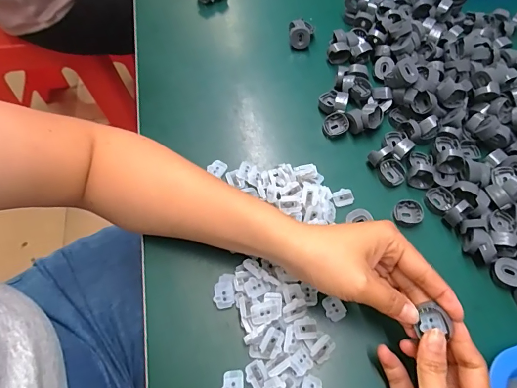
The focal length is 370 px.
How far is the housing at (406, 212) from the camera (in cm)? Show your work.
Opposite edges: (392, 213), (424, 213)
True size ≈ 3.2 cm
Size in pixels = 424 − 392 = 32 px
Depth = focal length × true size / size in pixels = 370 × 3.2 / 32 = 37.0 cm
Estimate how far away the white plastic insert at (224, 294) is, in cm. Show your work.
Opposite edges: (223, 274), (223, 309)
True size ≈ 3.2 cm
Size in pixels = 309 − 274 = 35 px
Depth = focal length × true size / size in pixels = 370 × 3.2 / 35 = 33.8 cm
